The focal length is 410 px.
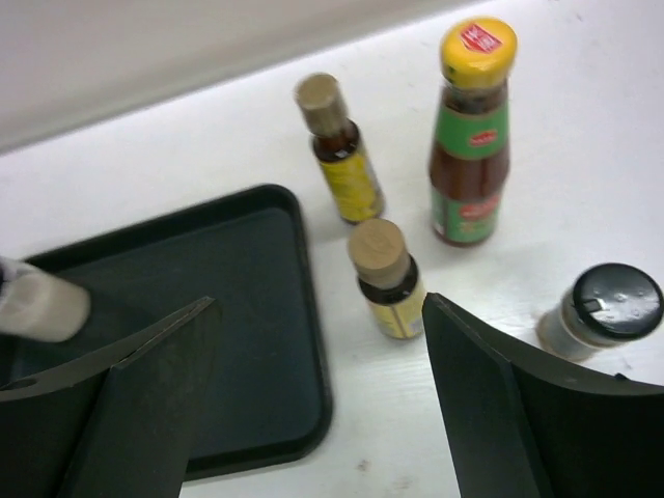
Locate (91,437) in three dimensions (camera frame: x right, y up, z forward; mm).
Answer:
(-44, -33, 73)

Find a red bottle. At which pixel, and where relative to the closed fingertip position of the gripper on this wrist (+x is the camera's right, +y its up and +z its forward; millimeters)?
(472, 135), offset (78, 81, 66)

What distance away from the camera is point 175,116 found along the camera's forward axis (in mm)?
492

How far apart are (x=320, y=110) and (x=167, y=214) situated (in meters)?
0.231

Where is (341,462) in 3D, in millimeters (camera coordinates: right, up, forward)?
(6, -157, 305)

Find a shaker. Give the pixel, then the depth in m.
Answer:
(597, 309), 0.205 m

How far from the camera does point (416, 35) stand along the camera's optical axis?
0.446m

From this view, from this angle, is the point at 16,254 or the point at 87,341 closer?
the point at 87,341

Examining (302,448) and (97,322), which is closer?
(302,448)

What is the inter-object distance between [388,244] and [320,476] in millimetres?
206

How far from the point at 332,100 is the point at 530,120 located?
0.227 meters

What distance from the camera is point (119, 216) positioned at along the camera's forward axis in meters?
0.453

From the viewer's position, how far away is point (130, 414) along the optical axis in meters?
0.086

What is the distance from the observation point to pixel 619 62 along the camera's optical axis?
0.372 m

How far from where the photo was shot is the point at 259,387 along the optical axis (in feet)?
1.118

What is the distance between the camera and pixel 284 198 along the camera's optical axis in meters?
0.386

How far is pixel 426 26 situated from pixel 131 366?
0.476 metres

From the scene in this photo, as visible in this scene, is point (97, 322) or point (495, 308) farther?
point (97, 322)

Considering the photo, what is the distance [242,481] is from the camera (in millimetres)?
317
